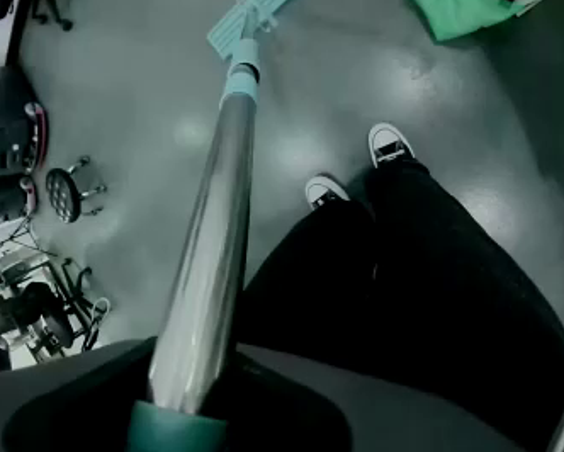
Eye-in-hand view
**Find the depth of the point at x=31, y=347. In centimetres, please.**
About 143.7 centimetres.

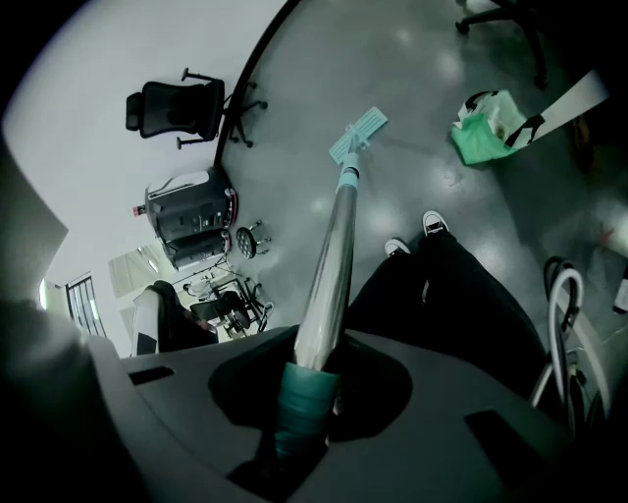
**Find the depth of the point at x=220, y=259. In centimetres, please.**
About 244.5 centimetres.

